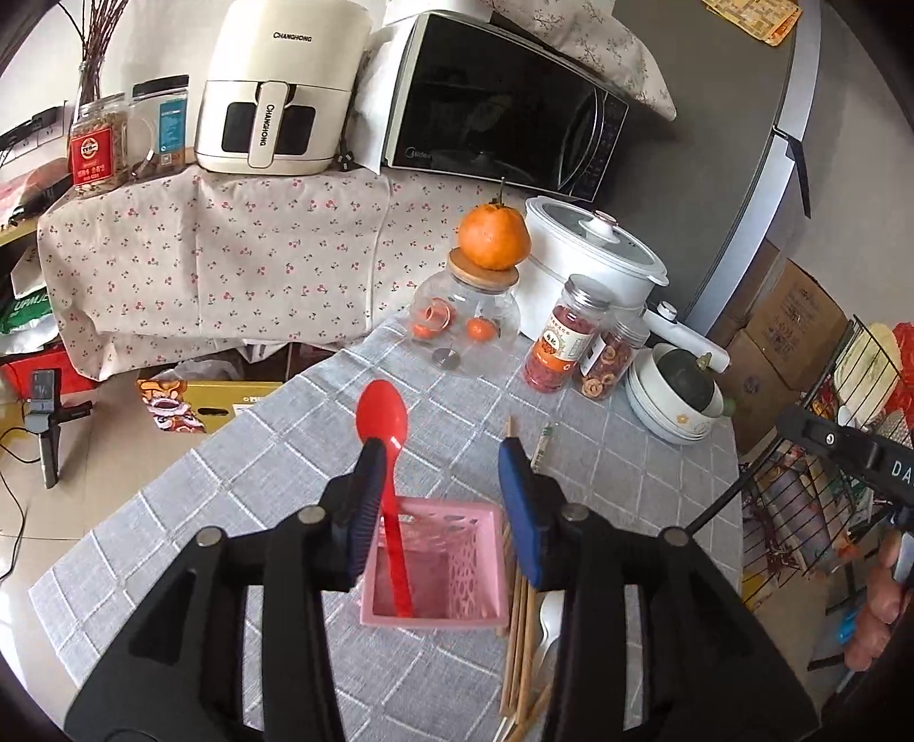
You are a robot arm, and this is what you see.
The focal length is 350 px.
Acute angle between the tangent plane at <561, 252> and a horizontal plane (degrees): 87°
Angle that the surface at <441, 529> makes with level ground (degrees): 89°
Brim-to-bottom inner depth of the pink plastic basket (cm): 9.5 cm
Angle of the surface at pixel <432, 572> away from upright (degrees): 88°
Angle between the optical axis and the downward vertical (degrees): 48°
